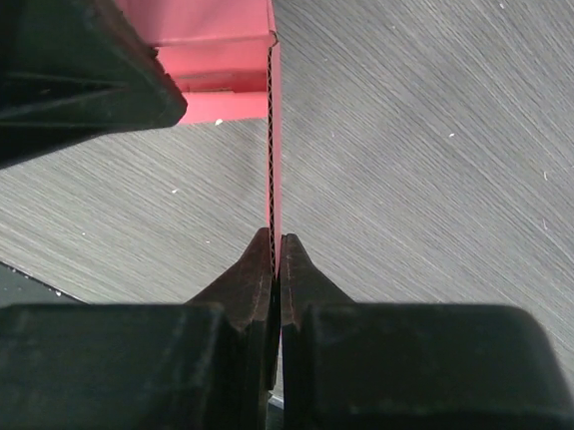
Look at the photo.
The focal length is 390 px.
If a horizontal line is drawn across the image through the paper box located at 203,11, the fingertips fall below it.
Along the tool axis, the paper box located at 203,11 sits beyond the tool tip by 2.6 centimeters.
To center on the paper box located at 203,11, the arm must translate left.
